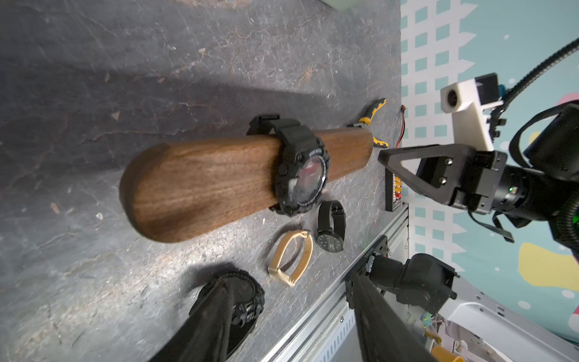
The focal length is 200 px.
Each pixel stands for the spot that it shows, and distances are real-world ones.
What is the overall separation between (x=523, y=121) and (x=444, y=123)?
0.489 feet

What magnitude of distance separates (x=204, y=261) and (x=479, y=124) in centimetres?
33.2

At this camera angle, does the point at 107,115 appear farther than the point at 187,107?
No

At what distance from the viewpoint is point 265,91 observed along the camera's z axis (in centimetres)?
23.8

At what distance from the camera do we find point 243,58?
21.5cm

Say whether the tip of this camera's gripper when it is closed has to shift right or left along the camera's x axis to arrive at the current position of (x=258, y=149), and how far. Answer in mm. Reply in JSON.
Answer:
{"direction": "left", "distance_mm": 22}

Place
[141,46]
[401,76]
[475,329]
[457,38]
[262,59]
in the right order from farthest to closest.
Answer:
[401,76] → [457,38] → [475,329] → [262,59] → [141,46]

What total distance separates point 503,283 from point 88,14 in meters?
0.897

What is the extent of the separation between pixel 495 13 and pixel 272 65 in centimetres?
58.9

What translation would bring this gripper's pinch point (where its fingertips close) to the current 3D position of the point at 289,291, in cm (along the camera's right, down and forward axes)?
(-0.3, 10.1, 18.8)

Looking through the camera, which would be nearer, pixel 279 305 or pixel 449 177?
pixel 449 177

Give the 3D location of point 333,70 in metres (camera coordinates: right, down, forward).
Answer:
(0.069, -0.163, 0.336)

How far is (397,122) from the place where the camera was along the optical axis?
0.572 meters

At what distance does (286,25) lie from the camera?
0.839 ft

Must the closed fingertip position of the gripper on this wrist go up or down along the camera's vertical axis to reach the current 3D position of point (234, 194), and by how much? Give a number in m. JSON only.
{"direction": "up", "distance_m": 0.040}

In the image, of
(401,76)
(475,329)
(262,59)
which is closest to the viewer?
(262,59)

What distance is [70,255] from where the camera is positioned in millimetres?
131

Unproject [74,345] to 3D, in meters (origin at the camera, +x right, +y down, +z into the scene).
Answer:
(-0.145, 0.105, 0.134)

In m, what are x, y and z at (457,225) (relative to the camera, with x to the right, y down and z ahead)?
(0.485, 0.137, 0.595)

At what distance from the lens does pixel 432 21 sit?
54.6 cm

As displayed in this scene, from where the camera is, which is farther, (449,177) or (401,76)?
(401,76)

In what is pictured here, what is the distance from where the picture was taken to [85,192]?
0.443 ft

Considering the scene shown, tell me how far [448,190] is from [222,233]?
25.7cm

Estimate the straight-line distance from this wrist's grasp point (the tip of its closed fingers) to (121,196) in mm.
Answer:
88

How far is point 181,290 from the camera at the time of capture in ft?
0.591

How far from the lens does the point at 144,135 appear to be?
0.157m

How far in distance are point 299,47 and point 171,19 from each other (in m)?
0.160
